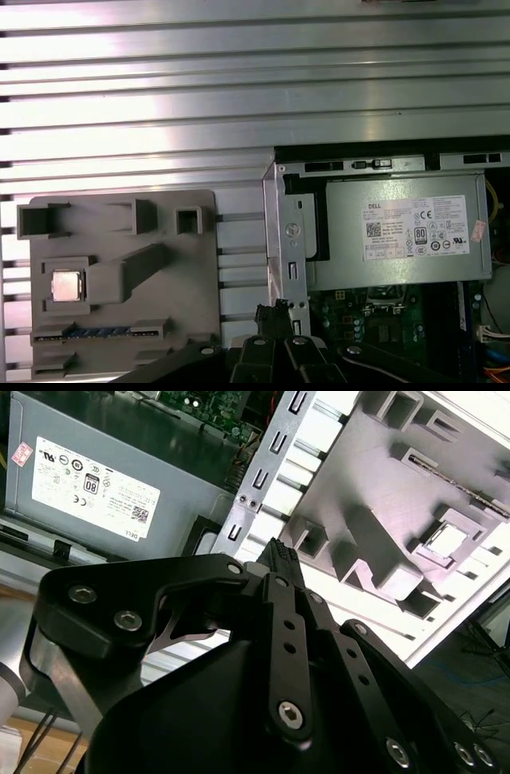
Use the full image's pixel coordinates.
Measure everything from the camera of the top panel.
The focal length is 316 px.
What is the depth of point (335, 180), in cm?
22.4
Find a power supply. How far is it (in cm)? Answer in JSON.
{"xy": [398, 231], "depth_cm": 22.5}
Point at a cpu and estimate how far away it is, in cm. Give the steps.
Position in the image: (67, 286)
Edge pixels: (66, 270), (66, 301)
Apparent span = 301 - 270 = 31 px
Real span ≈ 3.4 cm
Distance from the camera = focal length * real span / apparent span = 316 * 3.4 / 31 = 34.7 cm
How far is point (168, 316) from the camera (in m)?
0.369
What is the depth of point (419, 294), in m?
0.365
